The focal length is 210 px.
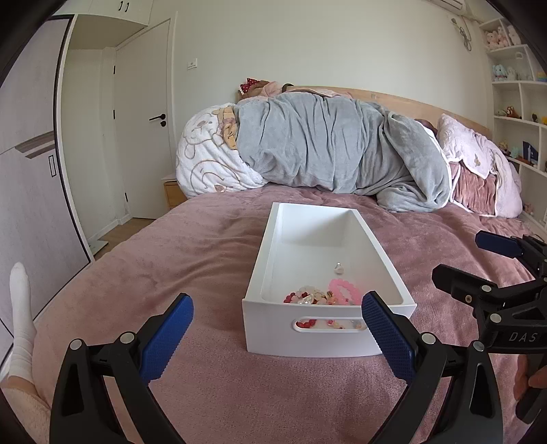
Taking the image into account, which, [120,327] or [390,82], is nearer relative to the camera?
[120,327]

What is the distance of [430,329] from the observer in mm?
228

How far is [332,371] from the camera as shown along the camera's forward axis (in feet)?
0.682

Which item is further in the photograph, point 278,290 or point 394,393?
point 278,290

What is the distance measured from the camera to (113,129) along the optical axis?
147.5cm

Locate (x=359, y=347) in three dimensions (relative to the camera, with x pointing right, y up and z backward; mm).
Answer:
(104, -138, -218)

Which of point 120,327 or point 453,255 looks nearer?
point 120,327

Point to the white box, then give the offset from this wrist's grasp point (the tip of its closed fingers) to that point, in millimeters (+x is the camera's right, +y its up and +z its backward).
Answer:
(376, 246), offset (154, 19, -165)

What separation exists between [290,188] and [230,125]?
0.348m

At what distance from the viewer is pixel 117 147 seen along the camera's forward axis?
62.45 inches

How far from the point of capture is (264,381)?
7.79 inches

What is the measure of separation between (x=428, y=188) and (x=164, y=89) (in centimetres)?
190.9

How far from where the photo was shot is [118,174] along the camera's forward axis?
1.722 metres

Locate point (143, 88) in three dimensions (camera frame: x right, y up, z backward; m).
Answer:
(-1.194, 1.325, -1.255)

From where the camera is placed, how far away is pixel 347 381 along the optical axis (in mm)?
193

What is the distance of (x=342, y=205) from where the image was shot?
680 millimetres

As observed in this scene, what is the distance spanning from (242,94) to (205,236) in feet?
3.663

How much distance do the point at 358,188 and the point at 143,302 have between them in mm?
783
